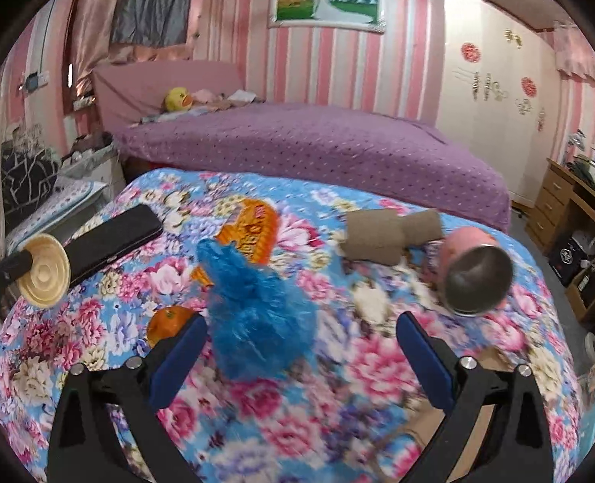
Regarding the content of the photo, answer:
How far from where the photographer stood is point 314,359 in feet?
0.492

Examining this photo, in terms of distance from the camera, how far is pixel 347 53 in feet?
6.397

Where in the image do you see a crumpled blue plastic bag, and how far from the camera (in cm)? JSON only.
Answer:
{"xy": [258, 311], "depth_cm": 13.4}

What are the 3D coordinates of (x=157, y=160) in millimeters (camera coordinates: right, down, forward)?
(-720, -420, 1002)

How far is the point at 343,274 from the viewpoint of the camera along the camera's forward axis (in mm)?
215

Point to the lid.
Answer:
[44,275]

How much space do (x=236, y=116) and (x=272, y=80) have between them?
1.651 meters

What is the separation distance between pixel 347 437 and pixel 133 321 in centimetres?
18.8

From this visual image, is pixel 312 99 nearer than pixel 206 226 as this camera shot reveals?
No

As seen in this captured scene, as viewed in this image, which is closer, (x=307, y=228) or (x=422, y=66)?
(x=307, y=228)

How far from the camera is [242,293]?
140 millimetres

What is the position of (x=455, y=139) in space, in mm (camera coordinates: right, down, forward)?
(1469, -957, 1673)

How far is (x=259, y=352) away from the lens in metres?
0.119

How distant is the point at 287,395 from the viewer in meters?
0.128

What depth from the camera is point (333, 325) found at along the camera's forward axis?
0.571 ft

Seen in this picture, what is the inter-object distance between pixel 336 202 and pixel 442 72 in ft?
7.227

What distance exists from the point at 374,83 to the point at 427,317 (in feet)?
9.029

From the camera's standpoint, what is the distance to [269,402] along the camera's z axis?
123 millimetres

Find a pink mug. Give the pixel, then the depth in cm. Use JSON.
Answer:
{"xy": [474, 277], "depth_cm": 19.1}

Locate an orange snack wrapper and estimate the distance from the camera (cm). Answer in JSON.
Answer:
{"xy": [250, 231], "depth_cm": 25.4}

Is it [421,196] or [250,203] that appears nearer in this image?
[250,203]

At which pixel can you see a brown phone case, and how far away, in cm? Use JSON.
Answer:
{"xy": [432, 425], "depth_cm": 10.0}
